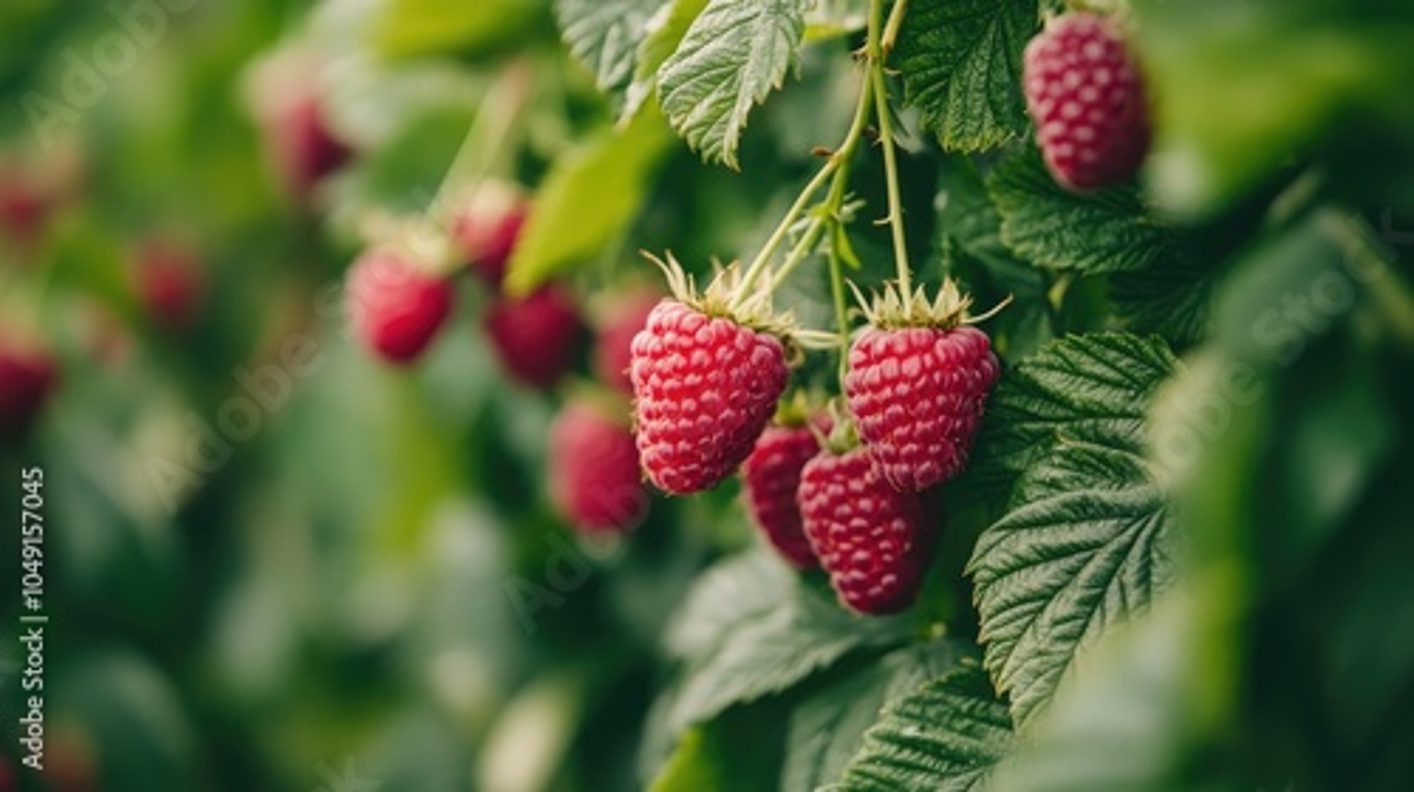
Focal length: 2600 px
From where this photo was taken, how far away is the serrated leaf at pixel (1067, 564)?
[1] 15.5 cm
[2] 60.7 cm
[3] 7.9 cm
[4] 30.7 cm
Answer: 4
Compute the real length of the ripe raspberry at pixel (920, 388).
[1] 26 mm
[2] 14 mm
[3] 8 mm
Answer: 1
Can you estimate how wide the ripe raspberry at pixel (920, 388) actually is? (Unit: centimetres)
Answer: 1.7 cm
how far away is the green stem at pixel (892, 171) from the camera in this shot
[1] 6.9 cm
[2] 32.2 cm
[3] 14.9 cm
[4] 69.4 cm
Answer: 2
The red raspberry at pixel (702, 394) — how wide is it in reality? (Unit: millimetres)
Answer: 18 mm
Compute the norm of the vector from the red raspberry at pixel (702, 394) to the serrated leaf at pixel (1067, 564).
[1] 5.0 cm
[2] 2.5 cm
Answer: 1
